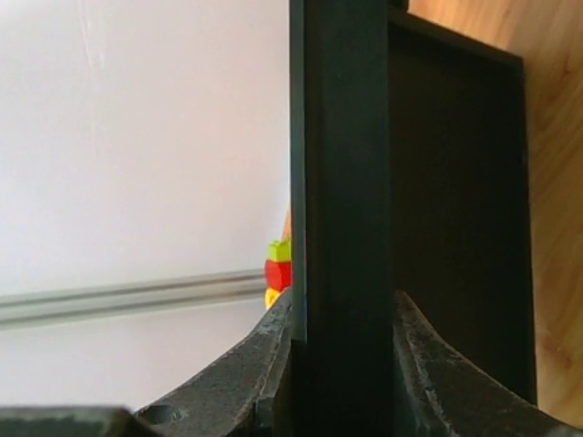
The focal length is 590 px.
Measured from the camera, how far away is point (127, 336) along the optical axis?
76.1 cm

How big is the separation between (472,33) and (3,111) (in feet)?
1.496

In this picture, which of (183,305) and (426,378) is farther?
(183,305)

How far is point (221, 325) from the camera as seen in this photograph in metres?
0.798

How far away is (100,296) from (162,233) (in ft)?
0.393

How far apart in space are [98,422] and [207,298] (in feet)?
2.635

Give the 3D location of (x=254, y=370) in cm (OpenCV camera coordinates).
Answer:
(-0.5, 2.4, 9.1)

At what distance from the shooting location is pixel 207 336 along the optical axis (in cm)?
78.1

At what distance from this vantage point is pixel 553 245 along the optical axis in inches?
13.78

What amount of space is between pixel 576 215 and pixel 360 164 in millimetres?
274

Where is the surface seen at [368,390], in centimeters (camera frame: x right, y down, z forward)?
(1.5, 3.3, 10.9)

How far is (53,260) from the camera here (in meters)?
0.734

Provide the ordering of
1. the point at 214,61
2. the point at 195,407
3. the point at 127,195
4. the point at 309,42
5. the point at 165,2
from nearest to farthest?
the point at 195,407, the point at 309,42, the point at 165,2, the point at 214,61, the point at 127,195

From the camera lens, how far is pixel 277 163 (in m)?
0.751

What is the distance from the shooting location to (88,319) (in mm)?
772

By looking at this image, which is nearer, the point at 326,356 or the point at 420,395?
the point at 420,395

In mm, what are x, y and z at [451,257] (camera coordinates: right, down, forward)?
(80, 20, 284)

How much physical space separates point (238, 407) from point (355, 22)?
0.232 feet

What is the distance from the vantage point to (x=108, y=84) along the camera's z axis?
2.037 ft

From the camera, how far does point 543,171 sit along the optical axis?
1.163 feet

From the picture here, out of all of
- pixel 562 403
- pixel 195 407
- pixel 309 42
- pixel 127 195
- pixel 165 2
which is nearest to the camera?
pixel 195 407

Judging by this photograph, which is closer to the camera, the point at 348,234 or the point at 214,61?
the point at 348,234
